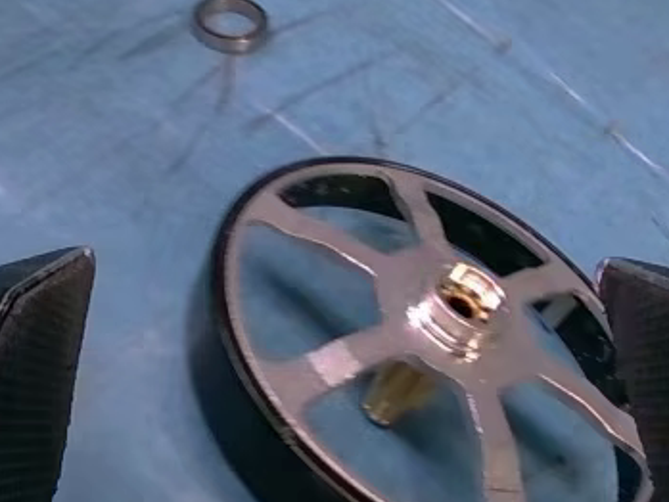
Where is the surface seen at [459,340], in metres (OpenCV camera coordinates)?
(0.020, 0.014, 0.128)

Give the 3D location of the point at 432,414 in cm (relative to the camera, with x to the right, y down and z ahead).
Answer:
(1.8, 3.1, 15.0)

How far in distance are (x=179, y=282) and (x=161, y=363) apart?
0.057ft

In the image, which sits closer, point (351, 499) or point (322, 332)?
point (351, 499)

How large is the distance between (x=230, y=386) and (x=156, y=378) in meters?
0.025

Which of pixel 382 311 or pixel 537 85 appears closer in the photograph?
pixel 382 311

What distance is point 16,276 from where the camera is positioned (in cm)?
8.2

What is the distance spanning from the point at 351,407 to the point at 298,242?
1.32 inches

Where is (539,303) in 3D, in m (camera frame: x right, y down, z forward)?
(0.041, 0.010, 0.157)

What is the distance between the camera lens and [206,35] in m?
0.189

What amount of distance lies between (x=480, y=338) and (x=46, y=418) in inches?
2.88

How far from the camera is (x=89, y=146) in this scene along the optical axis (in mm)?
163

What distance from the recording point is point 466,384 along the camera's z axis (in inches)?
4.92

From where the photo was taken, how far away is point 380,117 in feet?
0.626

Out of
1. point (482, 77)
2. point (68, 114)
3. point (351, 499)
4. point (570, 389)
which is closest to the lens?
point (351, 499)

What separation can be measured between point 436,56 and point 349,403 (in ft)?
0.346

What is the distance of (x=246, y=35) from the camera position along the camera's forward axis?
192 mm

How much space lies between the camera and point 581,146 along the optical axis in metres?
0.201

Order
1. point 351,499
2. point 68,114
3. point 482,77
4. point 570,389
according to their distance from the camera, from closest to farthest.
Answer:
point 351,499 → point 570,389 → point 68,114 → point 482,77

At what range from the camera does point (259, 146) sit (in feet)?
0.575

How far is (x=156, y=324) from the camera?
144 mm

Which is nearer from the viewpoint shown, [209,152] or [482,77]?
[209,152]
